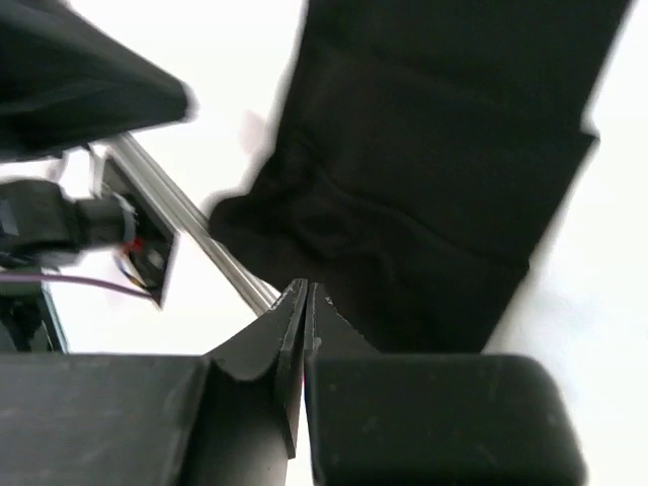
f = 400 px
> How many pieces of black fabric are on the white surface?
One
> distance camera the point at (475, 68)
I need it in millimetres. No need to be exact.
Looks like 192mm.
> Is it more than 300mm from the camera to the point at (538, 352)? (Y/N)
N
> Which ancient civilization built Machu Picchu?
Machu Picchu was built by the Inca in the 15th century.
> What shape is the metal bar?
Long, thin and straight
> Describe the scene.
A piece of black fabric lies on a bright white surface, seen from above. Dark gripper fingers show at the bottom edge, and a blurry dark object pokes in at the upper left. A metal bar runs along the left side, with dark equipment and a purple cable beyond it.
